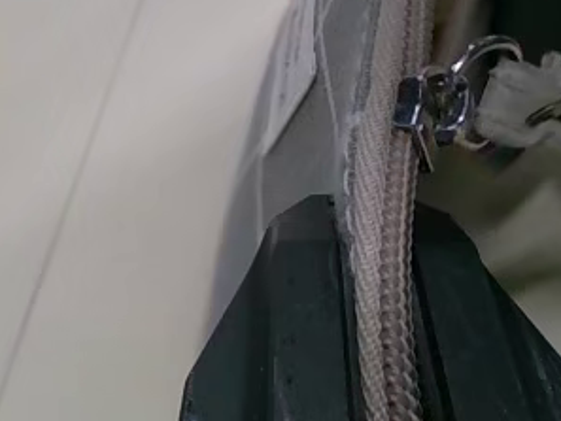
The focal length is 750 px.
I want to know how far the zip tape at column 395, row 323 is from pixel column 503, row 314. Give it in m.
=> Approx. 0.011 metres
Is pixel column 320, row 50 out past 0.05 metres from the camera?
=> Yes
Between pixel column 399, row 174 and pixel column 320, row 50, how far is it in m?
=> Approx. 0.044 metres
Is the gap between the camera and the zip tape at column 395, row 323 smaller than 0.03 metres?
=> No
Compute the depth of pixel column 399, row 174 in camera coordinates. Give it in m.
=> Approx. 0.077 metres
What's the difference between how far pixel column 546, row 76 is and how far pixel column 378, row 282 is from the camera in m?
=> Approx. 0.020 metres
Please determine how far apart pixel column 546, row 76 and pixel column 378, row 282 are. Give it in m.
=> Approx. 0.038 metres
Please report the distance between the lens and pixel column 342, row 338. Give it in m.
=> Approx. 0.069 metres
